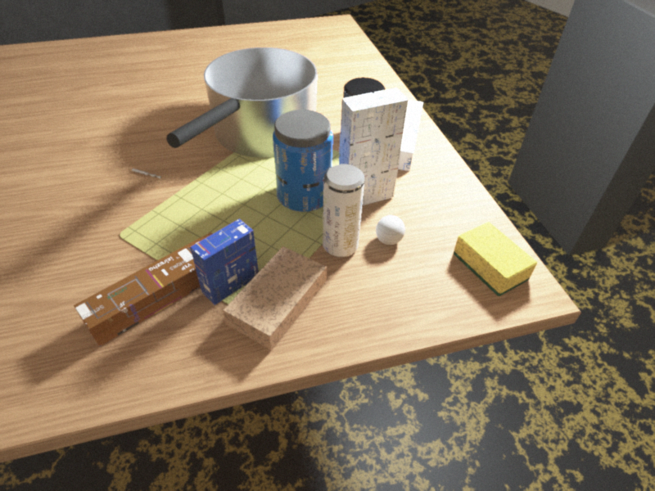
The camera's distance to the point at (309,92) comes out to 83 centimetres.
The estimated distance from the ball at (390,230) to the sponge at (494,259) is 15 centimetres.
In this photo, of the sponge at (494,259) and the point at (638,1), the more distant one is the point at (638,1).
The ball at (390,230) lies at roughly 70 centimetres from the camera.
